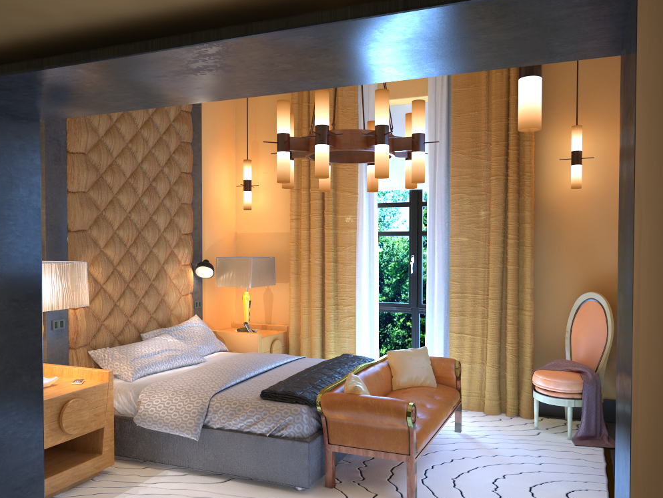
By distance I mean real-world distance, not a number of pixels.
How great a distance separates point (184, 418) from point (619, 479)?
9.50ft

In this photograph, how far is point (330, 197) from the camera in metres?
5.97

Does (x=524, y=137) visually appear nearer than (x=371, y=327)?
Yes

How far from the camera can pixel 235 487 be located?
3.69 metres

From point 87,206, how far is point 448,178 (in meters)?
3.20

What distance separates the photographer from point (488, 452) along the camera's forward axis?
4347mm

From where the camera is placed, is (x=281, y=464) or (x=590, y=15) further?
(x=281, y=464)

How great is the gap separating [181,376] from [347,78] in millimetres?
2939

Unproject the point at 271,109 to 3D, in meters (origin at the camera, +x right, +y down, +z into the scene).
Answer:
(-0.65, -1.52, 6.46)

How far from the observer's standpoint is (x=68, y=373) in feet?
13.3

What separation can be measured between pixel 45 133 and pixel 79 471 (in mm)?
2334

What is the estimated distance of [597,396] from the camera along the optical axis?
15.4 feet

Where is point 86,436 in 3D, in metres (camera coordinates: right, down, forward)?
(-1.64, 1.26, 3.92)

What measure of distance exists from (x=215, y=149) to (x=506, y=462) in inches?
164

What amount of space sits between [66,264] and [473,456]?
3.09m

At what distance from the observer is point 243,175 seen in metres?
6.33

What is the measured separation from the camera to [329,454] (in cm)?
369

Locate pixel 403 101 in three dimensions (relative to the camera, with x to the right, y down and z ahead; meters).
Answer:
(0.73, -1.48, 6.01)

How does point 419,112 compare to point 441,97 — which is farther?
point 441,97

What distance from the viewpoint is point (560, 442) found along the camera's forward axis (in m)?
4.57

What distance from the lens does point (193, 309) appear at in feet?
19.1

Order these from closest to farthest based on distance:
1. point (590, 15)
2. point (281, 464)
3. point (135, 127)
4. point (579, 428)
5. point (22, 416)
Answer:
point (590, 15)
point (22, 416)
point (281, 464)
point (579, 428)
point (135, 127)

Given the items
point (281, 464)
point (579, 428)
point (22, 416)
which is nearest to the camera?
point (22, 416)
